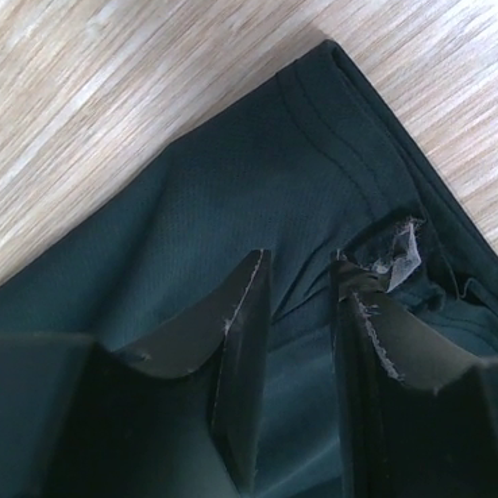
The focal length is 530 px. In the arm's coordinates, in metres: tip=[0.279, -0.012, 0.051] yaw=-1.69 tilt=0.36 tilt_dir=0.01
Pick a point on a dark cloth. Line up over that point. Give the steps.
Dark cloth: pixel (308, 173)
Where the gripper would land: (305, 199)
Offset right in the image ≈ 0.001 m
Offset up in the image ≈ 0.010 m
Image right, in the arm's axes = (cos(yaw), sin(yaw)) = (cos(-1.69), sin(-1.69)) = (-0.119, -0.993)
Image up, in the arm's axes = (-sin(yaw), cos(yaw)) = (0.993, -0.119)
Move = offset right × image right + offset up × image up = 0.001 × (-0.119, -0.993) + 0.010 × (0.993, -0.119) = (0.010, -0.002) m
New position = tip + move = (0.279, -0.012) + (0.010, -0.002) = (0.289, -0.014) m
Distance to move = √(0.010² + (-0.002)²) = 0.010 m
Lined up to begin with (within 0.02 m)? 0.010 < 0.02, so yes
